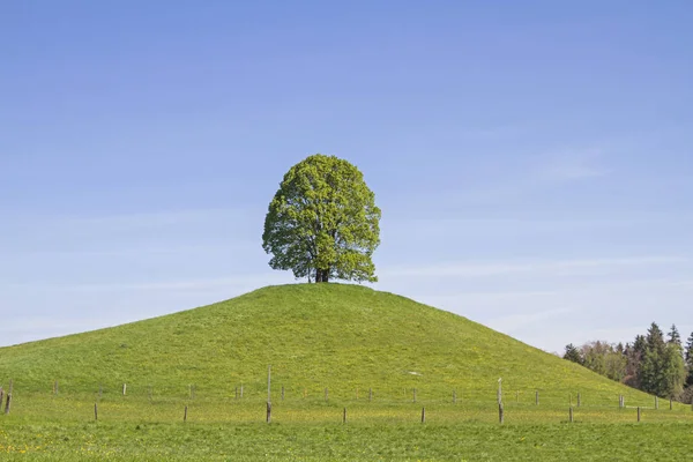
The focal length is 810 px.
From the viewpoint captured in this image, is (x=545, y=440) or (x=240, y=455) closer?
(x=240, y=455)

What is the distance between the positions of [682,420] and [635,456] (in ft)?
95.2

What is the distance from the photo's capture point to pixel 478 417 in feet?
233

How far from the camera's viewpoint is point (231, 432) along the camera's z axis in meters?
56.0

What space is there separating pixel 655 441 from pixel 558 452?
29.8 feet

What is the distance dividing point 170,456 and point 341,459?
8983 millimetres

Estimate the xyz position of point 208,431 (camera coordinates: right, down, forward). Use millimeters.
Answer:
(-9412, 13665, 55438)

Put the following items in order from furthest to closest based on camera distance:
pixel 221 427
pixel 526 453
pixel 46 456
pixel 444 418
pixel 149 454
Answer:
pixel 444 418 → pixel 221 427 → pixel 526 453 → pixel 149 454 → pixel 46 456

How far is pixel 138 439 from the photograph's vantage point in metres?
50.4

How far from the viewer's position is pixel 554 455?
46.3 m

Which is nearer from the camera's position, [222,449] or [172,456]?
[172,456]

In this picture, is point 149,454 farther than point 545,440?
No

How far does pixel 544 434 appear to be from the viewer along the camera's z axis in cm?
5606

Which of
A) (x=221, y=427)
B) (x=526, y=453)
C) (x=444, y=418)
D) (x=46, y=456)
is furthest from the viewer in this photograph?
(x=444, y=418)

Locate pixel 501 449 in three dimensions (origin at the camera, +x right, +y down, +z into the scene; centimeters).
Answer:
(927, 1307, 4853)

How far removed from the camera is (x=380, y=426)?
59469mm

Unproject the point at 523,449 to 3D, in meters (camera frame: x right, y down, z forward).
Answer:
(10.58, 13.06, 48.50)

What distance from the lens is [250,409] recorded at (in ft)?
248

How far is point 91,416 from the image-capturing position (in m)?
65.8

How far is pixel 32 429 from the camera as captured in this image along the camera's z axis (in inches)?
2077

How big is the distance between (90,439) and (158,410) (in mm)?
24750

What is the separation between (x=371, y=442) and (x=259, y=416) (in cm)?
2110

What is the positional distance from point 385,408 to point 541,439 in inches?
1048
